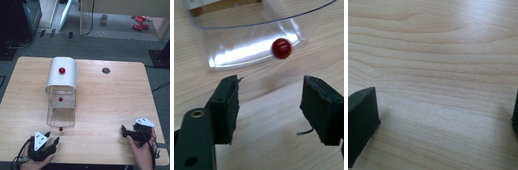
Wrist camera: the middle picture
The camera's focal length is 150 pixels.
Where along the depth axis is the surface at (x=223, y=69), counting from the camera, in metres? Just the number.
0.151
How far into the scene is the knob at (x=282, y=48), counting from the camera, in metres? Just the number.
0.127
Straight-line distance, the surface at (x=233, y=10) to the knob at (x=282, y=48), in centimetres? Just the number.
12.0
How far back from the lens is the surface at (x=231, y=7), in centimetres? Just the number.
21.1
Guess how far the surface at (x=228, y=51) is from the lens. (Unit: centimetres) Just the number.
16.4
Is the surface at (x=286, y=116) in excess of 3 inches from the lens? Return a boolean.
True
